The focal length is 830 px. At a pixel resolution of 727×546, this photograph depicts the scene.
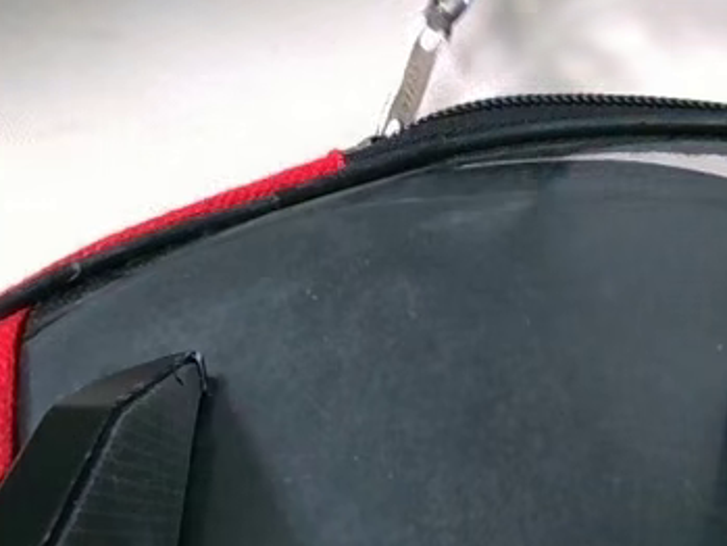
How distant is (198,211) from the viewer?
0.126 meters

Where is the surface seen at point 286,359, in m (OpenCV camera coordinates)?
(-0.010, 0.011, 0.107)

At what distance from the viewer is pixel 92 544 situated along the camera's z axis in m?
0.068

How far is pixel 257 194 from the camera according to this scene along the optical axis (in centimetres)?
12.6

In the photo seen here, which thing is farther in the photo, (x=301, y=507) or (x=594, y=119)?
(x=594, y=119)

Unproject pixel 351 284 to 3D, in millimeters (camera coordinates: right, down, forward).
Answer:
(-2, 2, 113)

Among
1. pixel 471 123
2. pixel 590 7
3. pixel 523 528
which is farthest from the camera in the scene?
pixel 590 7

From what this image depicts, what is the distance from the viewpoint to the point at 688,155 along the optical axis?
13.4 centimetres

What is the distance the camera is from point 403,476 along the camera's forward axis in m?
0.099

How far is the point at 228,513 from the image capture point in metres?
0.096

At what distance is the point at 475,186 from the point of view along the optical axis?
12.4 cm

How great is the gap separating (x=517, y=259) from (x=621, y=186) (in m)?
0.023

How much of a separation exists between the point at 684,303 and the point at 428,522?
0.158ft

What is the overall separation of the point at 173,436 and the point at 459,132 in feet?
0.211

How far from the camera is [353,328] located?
11.0cm

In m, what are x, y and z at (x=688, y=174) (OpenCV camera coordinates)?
(0.052, -0.016, 0.130)

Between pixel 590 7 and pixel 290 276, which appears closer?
pixel 290 276

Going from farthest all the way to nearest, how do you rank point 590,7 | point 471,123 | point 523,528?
point 590,7, point 471,123, point 523,528

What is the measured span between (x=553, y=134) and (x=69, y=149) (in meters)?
0.088

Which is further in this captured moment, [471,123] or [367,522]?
[471,123]

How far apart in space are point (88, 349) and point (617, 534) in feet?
0.225

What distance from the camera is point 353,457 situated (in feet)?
0.328
